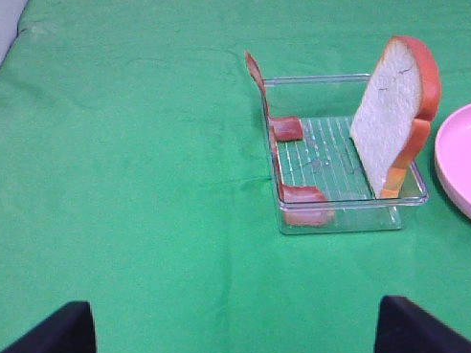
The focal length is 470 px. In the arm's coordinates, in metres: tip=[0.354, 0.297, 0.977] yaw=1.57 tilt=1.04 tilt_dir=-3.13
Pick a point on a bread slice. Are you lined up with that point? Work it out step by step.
Bread slice: pixel (395, 113)
Going straight down, the gripper lands: below the image
Error right in the image: about 0.148 m
Error up in the image: about 0.281 m
Image right, in the arm's axes = (cos(yaw), sin(yaw)) = (cos(1.57), sin(1.57)) = (0.001, 1.000)
Image up, in the arm's axes = (-sin(yaw), cos(yaw)) = (-1.000, 0.001)
Move = error right * image right + error up * image up = 0.148 * (0.001, 1.000) + 0.281 * (-1.000, 0.001) = (-0.281, 0.148) m
Target = tip + move = (0.354, 0.297) + (-0.281, 0.148) = (0.073, 0.445) m
Length of the move = sqrt((-0.281)^2 + 0.148^2) = 0.318 m
Lined up (within 0.02 m)? 0.318 >= 0.02, so no
